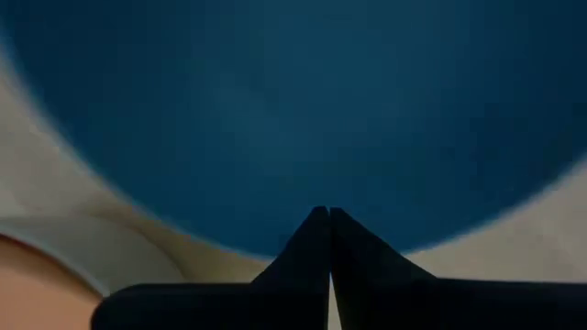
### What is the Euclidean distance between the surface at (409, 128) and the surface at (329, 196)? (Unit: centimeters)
Approx. 4.8 centimeters.

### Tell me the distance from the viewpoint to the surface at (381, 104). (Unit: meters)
Approx. 0.138 meters.

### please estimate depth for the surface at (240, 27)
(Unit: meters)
Approx. 0.135 meters.

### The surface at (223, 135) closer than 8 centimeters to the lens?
No.

